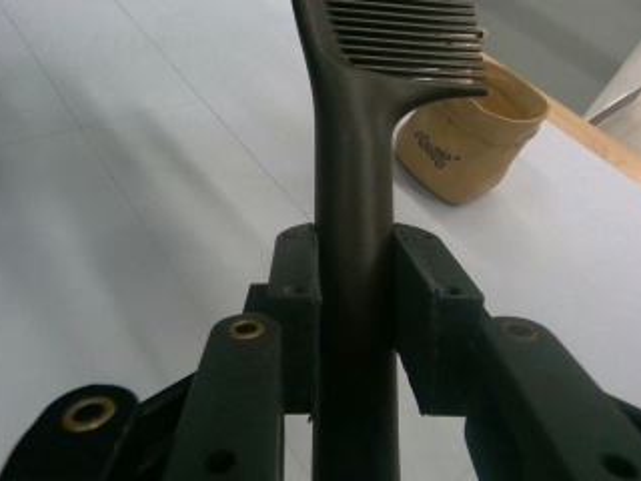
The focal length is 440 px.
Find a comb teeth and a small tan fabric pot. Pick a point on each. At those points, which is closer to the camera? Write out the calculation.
Comb teeth: pixel (403, 39), depth ~ 9.4 cm
Small tan fabric pot: pixel (463, 135), depth ~ 28.1 cm
Comparison: 9.4 < 28.1
Closer to the camera: comb teeth
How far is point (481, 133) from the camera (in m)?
0.273
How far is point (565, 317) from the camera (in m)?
0.274
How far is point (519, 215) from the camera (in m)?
0.331
